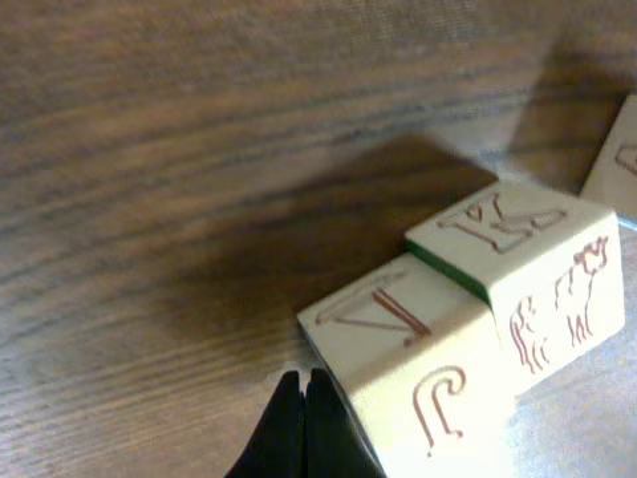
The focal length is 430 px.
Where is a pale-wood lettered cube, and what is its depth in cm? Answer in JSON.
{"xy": [524, 243], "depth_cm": 8.4}
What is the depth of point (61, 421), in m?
0.09
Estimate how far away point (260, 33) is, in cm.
8.0
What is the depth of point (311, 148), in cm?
8.9
